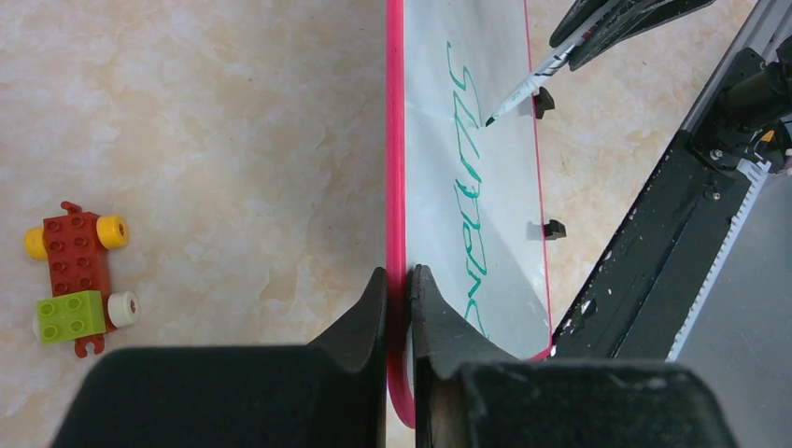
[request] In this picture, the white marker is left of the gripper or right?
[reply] Right, judging by the image.
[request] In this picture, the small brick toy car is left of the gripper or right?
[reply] Left, judging by the image.
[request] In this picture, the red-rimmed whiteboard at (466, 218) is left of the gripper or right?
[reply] Right, judging by the image.
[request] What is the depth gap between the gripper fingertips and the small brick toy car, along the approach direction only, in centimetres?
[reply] Something like 5 cm.
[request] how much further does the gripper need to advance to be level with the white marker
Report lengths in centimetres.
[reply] About 13 cm along the axis.
